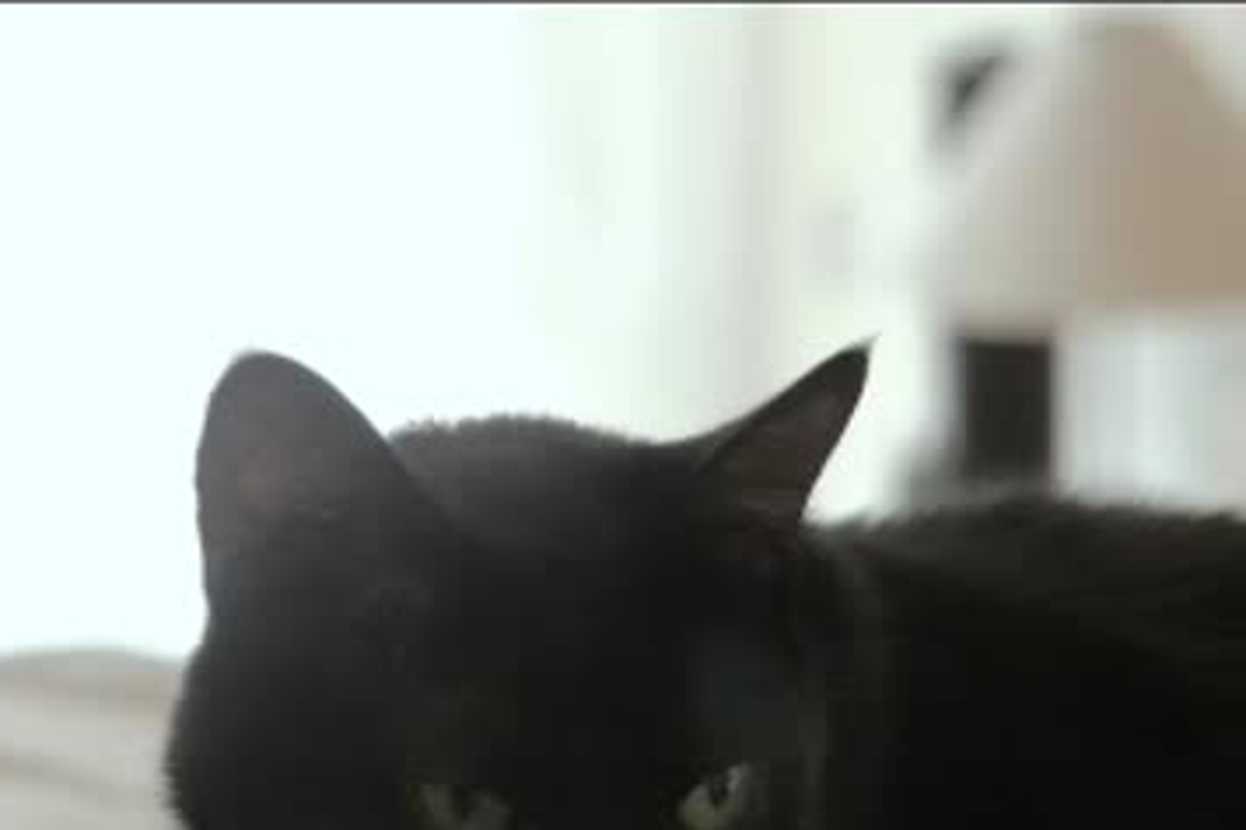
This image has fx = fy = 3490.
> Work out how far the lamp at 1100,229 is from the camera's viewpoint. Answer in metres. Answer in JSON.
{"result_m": 2.59}
